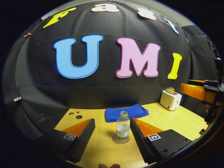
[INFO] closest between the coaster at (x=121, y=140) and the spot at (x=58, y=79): coaster at (x=121, y=140)
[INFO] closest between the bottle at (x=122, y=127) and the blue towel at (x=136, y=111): bottle
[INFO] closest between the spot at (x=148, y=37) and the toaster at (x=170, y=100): spot at (x=148, y=37)
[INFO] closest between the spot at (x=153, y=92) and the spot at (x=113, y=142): spot at (x=113, y=142)
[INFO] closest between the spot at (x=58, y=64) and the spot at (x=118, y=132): spot at (x=118, y=132)
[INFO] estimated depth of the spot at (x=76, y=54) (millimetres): 398
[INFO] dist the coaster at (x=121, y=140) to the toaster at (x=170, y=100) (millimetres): 574
